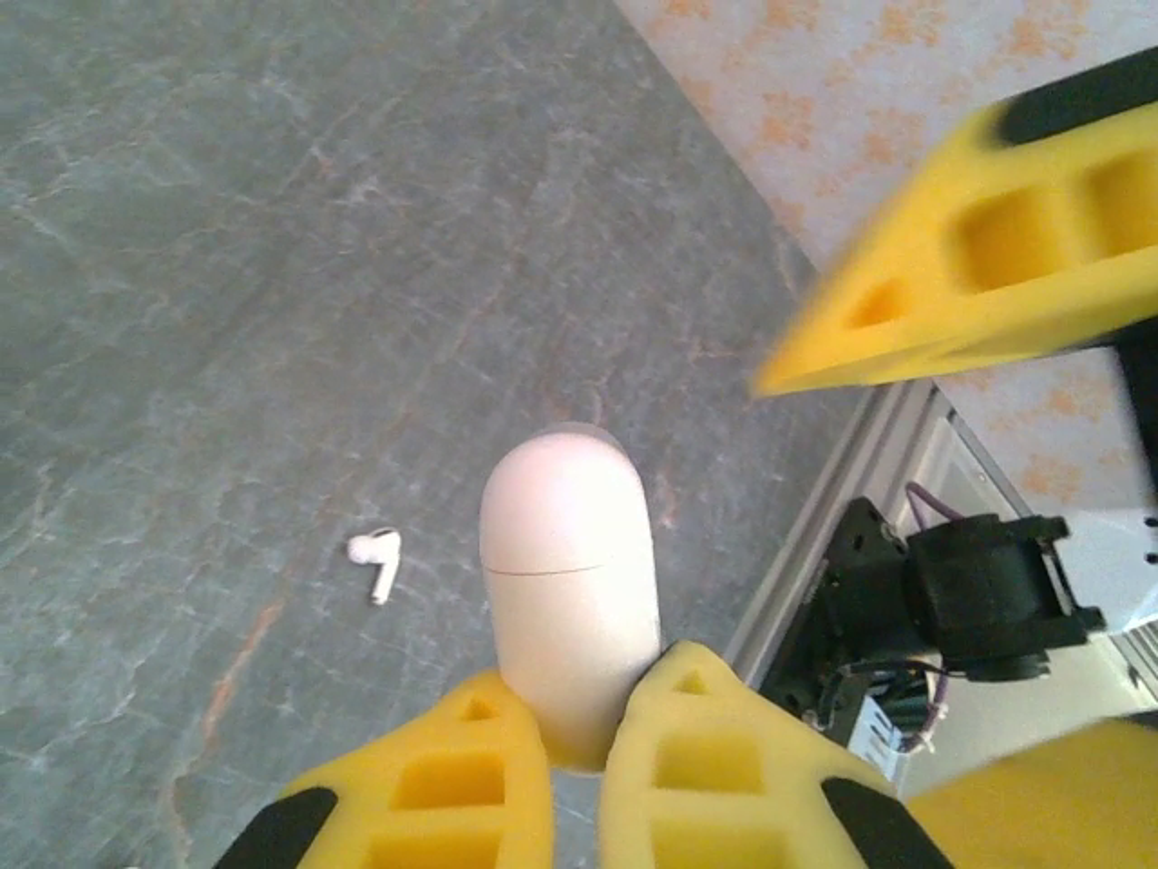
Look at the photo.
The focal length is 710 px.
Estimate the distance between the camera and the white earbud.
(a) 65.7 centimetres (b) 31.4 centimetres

b

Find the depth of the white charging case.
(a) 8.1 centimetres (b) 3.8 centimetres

a

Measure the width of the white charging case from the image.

2.0 centimetres.

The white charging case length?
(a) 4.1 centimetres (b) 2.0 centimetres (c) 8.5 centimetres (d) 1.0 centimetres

a

